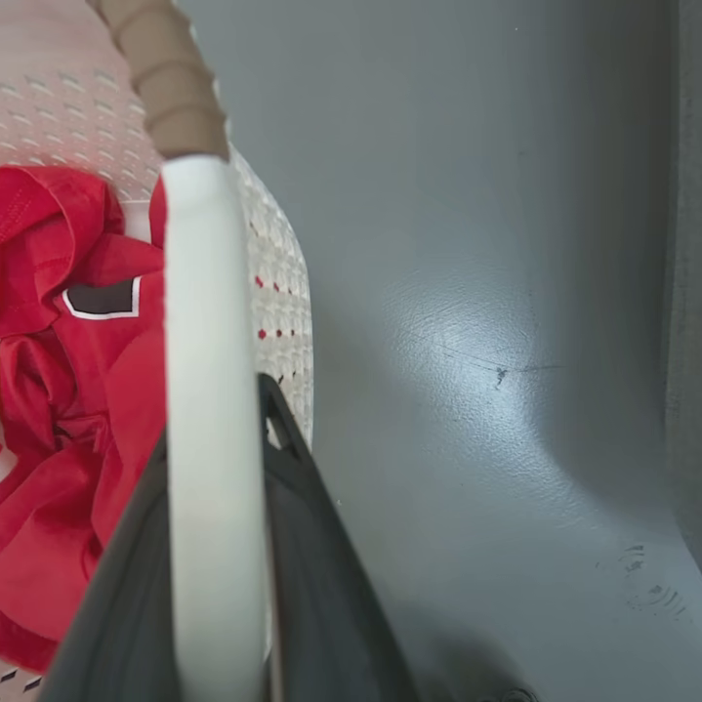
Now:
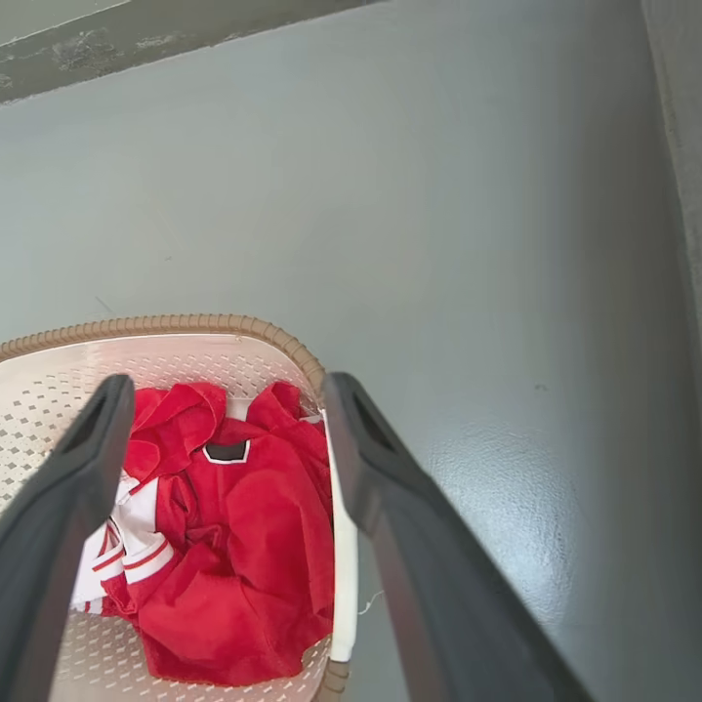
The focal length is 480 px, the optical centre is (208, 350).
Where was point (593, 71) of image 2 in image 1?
out of view
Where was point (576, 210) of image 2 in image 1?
out of view
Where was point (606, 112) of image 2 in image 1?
out of view
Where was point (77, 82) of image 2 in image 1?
out of view
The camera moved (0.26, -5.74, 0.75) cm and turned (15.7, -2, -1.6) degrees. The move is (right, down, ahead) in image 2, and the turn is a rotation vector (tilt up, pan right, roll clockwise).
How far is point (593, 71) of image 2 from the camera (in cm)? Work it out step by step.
Match in image 1: out of view, so can't triangulate
Depth ≈ 35.4 cm
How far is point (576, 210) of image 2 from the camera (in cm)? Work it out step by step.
Match in image 1: out of view, so can't triangulate
Depth ≈ 33.3 cm
